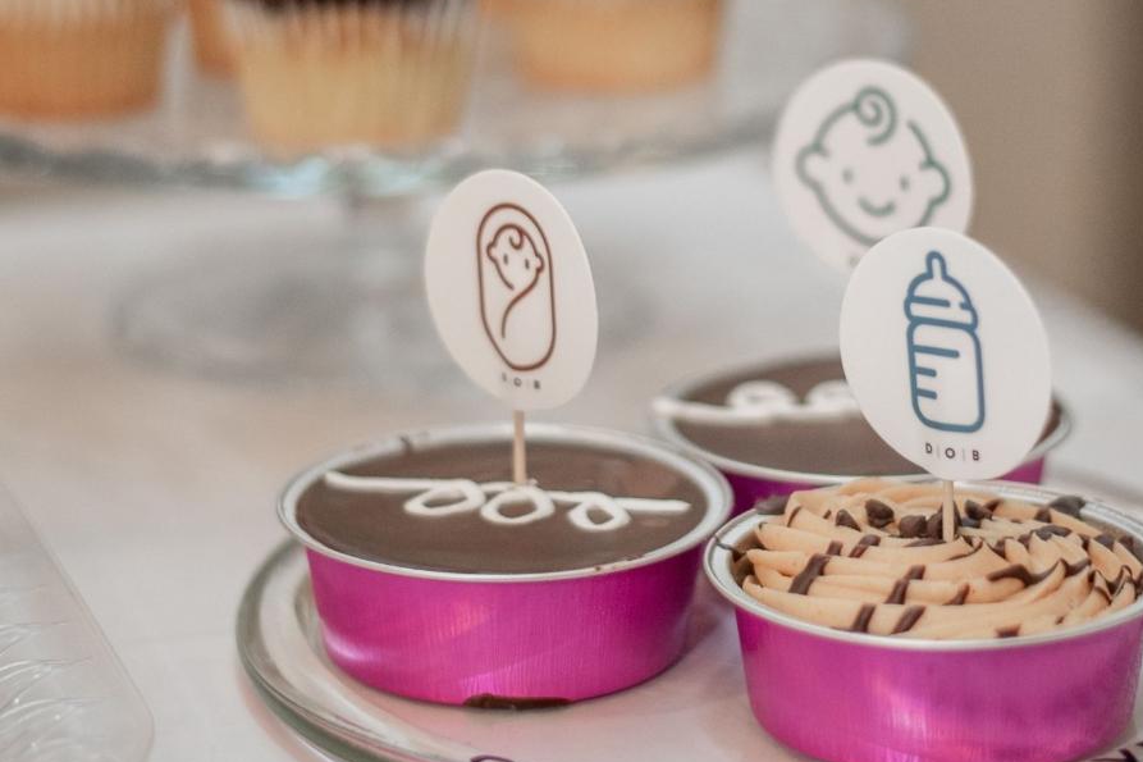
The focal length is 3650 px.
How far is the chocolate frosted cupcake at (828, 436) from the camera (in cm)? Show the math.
Opposite edges: (671, 442), (1062, 402)
Actual size ≈ 8.0 cm
Apparent size = √((1062 − 671)² + (442 − 402)²) = 393 px
Distance = focal length × actual size ÷ apparent size = 3650 × 8.0 ÷ 393 = 74.3 cm
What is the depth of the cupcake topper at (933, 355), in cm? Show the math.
Opposite edges: (946, 229), (946, 481)
Actual size ≈ 4.4 cm
Apparent size = 481 − 229 = 252 px
Distance = focal length × actual size ÷ apparent size = 3650 × 4.4 ÷ 252 = 63.7 cm
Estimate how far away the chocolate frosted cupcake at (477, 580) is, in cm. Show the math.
Opposite edges: (276, 507), (733, 507)
Actual size ≈ 8.3 cm
Apparent size = 733 − 276 = 457 px
Distance = focal length × actual size ÷ apparent size = 3650 × 8.3 ÷ 457 = 66.3 cm
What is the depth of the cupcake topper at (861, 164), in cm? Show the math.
Opposite edges: (846, 59), (846, 271)
Actual size ≈ 4.3 cm
Apparent size = 271 − 59 = 212 px
Distance = focal length × actual size ÷ apparent size = 3650 × 4.3 ÷ 212 = 74.0 cm
